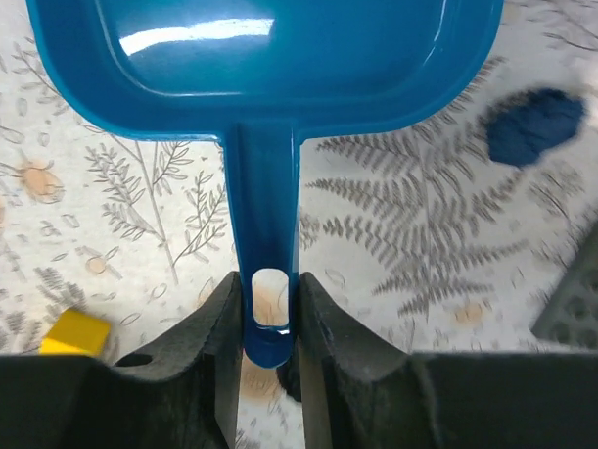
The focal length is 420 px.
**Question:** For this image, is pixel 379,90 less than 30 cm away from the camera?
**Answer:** yep

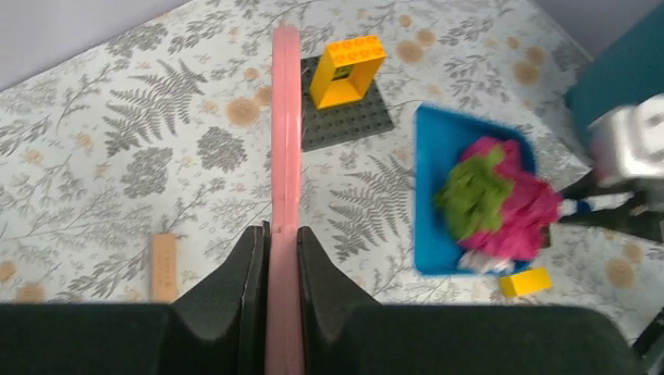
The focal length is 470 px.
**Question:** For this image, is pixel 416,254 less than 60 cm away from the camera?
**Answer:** yep

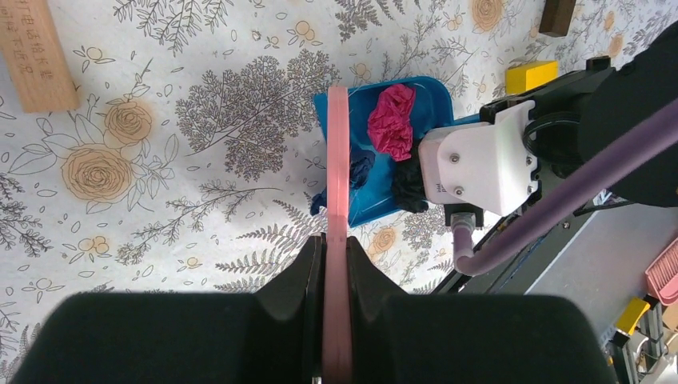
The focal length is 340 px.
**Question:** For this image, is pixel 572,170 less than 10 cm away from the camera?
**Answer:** nope

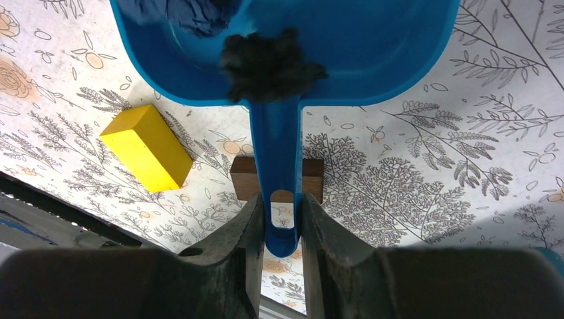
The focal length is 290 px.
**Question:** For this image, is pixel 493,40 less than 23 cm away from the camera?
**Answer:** yep

